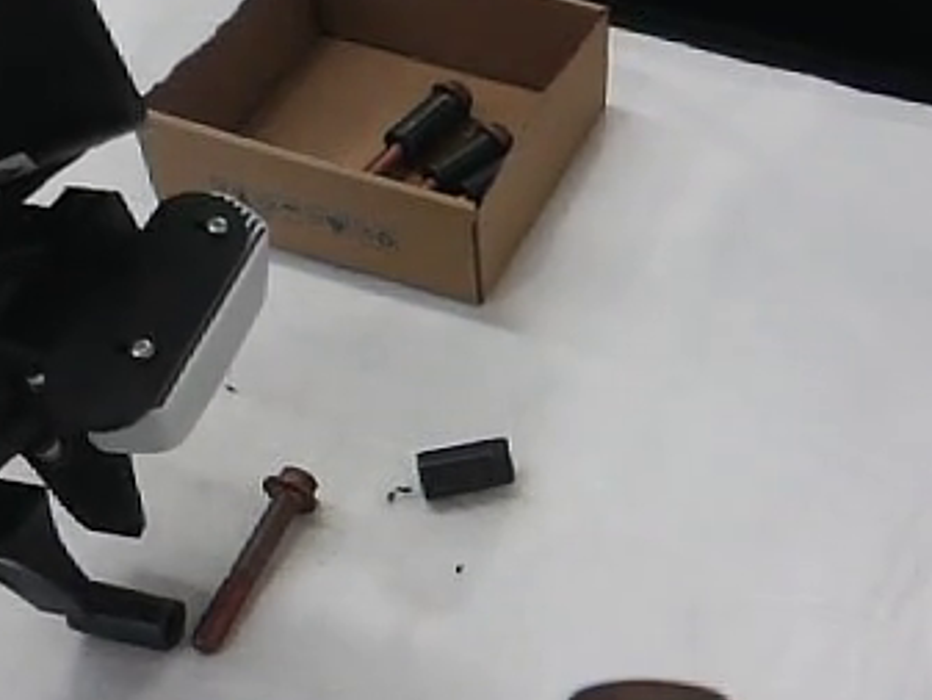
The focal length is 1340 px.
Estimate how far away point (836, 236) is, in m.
0.598
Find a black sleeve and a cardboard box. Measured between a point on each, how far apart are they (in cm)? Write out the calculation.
Black sleeve: pixel (463, 466), depth ≈ 50.0 cm
Cardboard box: pixel (333, 214), depth ≈ 55.5 cm
Difference across the image ≈ 12.2 cm
Depth difference = 55.5 - 50.0 = 5.5 cm
Straight-line distance = sqrt(difference across the image^2 + depth difference^2) = sqrt(12.2^2 + 5.5^2) = 13.4 cm
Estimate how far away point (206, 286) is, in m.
0.334
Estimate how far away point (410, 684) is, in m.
0.461
